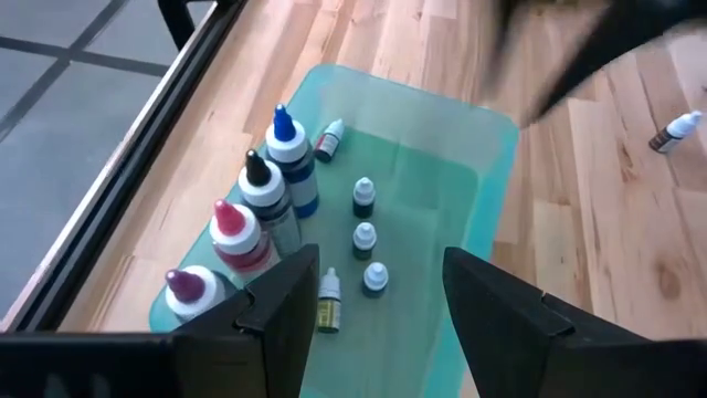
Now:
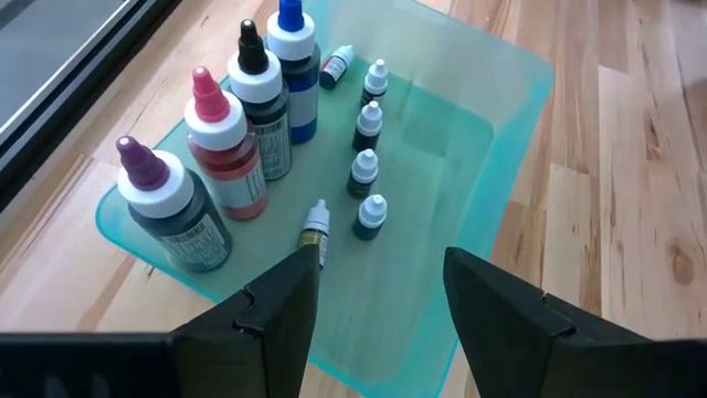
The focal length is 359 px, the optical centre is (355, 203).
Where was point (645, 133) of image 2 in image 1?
[619, 156]
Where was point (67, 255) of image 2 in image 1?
hidden
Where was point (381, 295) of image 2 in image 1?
[394, 347]
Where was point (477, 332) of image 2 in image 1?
on the gripper
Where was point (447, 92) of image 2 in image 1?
[431, 148]
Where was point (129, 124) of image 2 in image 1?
[159, 220]
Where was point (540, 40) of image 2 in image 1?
[511, 82]
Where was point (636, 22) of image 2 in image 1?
hidden
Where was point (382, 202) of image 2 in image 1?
[383, 270]
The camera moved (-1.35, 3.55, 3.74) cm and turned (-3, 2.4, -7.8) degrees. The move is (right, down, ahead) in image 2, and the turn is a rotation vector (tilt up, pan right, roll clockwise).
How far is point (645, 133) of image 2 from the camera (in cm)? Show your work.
In image 1: (619, 156)
Lens distortion: small
With the camera's turn undone = (619, 156) rotated by (3, -2.4, 7.8) degrees = (603, 173)
Parallax in x = 603 - 645 = -42 px
Pixels from centre = 603 - 355 = 248 px
Depth = (focal length × move right - pixels from centre × move ahead) / parallax = (359 × (-1.35) - 248 × 3.74) / (-42) = (-484.65 - 927.52) / (-42) = -1412.17 / (-42) = 33.6 cm
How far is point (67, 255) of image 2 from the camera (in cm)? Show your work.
In image 1: hidden, so can't triangulate
Estimated depth ≈ 22.5 cm
